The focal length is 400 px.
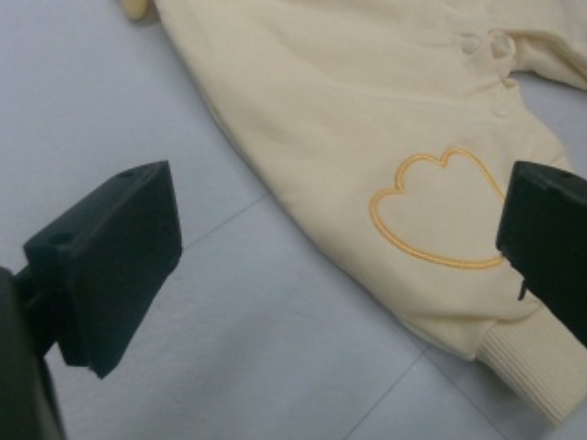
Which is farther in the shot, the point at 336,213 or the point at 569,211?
the point at 336,213

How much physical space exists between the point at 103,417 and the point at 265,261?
0.250 ft

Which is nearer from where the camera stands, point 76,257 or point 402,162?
point 76,257

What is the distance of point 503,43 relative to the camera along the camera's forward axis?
20.7cm

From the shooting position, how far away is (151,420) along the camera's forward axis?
132mm

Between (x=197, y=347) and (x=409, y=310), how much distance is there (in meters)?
0.079

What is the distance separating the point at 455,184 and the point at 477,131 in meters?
0.037

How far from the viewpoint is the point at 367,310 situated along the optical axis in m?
0.156

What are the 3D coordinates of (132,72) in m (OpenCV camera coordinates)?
(-0.083, -0.077, 0.209)

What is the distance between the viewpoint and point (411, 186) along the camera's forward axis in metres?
0.167

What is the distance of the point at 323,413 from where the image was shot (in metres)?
0.137

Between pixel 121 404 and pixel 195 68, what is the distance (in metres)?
0.148

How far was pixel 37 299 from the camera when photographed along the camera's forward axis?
6.4 cm

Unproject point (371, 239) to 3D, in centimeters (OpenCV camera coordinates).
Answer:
(3.1, 0.8, 15.4)

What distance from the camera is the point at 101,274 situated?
0.228ft

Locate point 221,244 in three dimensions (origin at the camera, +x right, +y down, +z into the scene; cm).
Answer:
(-3.0, 1.0, 16.5)

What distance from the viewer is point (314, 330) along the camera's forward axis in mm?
151

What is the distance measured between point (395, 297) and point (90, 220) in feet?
0.365

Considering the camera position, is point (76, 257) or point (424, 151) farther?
point (424, 151)

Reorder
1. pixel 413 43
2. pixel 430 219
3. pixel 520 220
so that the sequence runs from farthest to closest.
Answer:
pixel 413 43 → pixel 430 219 → pixel 520 220

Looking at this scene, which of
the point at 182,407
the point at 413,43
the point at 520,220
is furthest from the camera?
the point at 413,43

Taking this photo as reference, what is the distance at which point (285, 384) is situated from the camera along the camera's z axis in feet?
0.462

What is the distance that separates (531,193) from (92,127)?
18.3 cm
